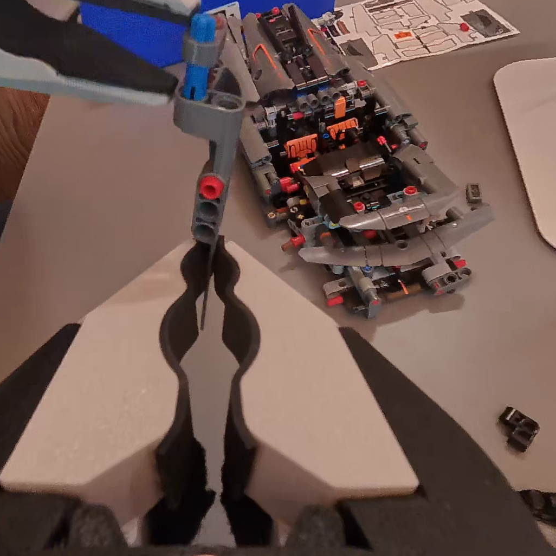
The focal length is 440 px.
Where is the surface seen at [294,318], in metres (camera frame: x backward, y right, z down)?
(-0.098, 0.003, 0.009)

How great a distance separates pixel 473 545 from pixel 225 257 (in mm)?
82

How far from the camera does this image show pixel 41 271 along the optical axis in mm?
323

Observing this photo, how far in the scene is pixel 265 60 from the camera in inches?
13.66

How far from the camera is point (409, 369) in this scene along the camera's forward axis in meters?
0.26

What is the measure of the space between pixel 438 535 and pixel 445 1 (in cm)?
57.9

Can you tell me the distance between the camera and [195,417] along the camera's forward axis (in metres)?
0.25

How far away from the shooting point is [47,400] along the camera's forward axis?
7.1 cm

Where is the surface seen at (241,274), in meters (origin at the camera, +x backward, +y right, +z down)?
(-0.112, -0.010, -0.001)

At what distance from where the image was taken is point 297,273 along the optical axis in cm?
30.5

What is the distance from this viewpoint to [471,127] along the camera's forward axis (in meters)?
0.38

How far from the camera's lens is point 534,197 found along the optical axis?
324 mm
